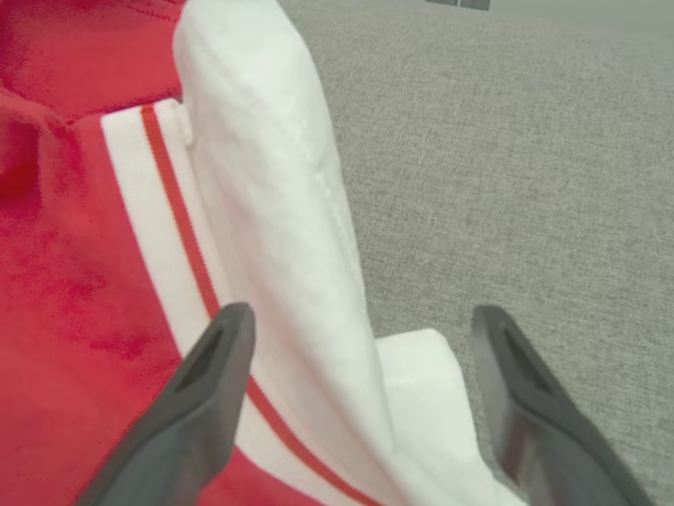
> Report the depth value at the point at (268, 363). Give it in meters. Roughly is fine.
about 0.13 m
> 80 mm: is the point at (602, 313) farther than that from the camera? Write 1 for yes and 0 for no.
1
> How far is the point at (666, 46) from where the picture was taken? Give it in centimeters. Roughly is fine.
about 31 cm
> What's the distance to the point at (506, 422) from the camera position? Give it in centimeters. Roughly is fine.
about 8 cm
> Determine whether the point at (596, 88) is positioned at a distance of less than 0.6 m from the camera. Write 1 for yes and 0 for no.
1
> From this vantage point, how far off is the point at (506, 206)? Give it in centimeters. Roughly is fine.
about 20 cm
